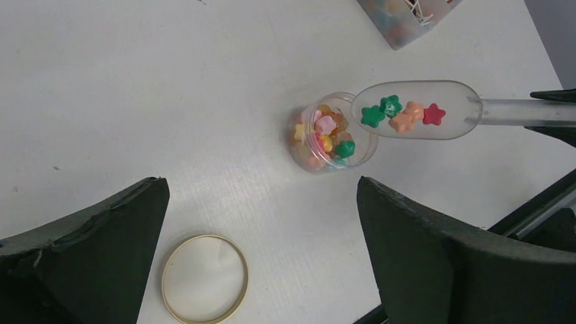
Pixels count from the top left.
- Distance between end-effector fingertips and the scoop located at column 471, row 110?
- Roughly 251 millimetres.
